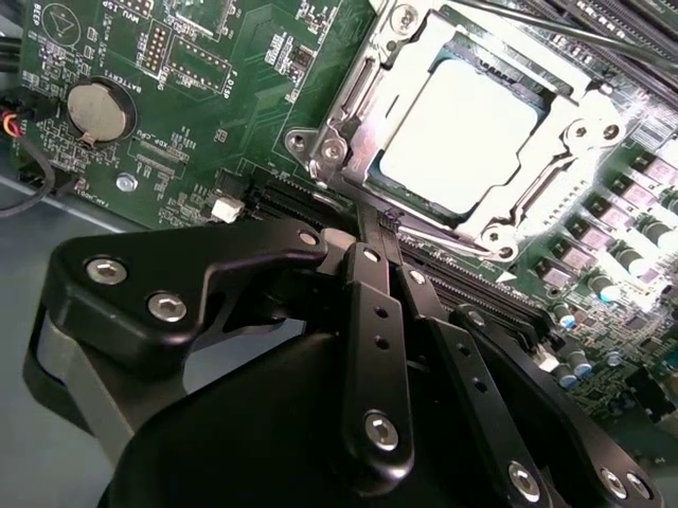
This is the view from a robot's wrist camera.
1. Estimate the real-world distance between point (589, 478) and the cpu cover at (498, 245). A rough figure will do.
approximately 10 cm
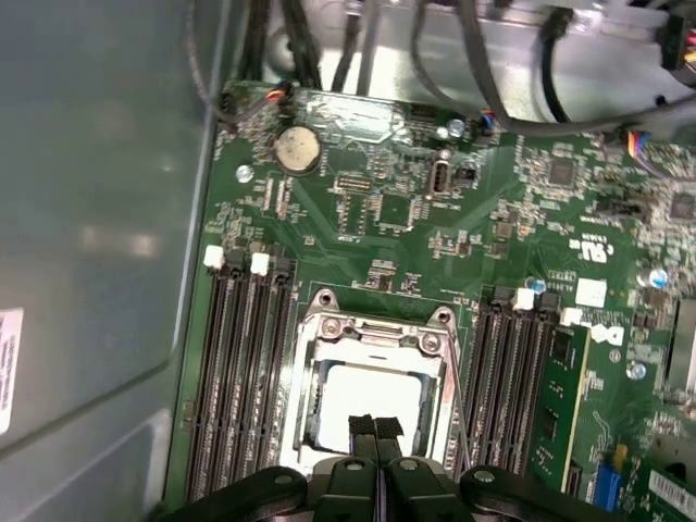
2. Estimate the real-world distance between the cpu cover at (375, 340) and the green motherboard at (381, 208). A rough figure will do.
approximately 6 cm
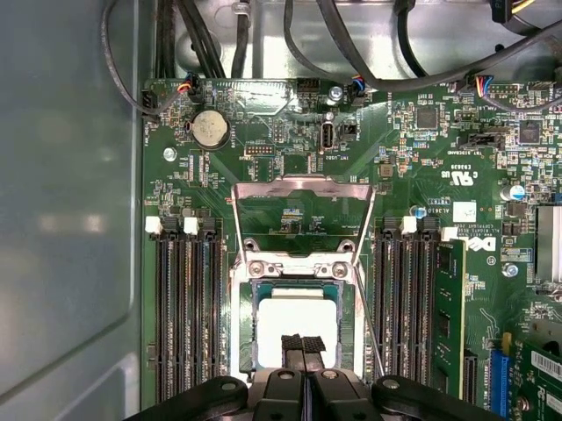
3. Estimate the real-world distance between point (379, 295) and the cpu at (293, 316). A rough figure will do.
approximately 5 cm
